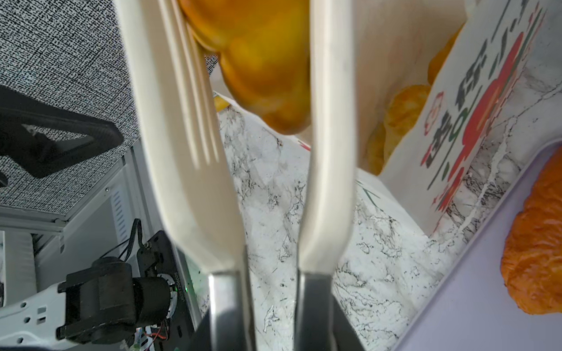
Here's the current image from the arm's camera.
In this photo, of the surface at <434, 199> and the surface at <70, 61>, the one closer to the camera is the surface at <434, 199>.
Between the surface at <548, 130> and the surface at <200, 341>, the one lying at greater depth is the surface at <548, 130>.
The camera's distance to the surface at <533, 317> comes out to 28.0 cm.
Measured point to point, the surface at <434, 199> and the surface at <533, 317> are 16.1 cm apart.
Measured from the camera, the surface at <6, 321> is 34.0 cm away.
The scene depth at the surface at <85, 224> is 65.0 cm.
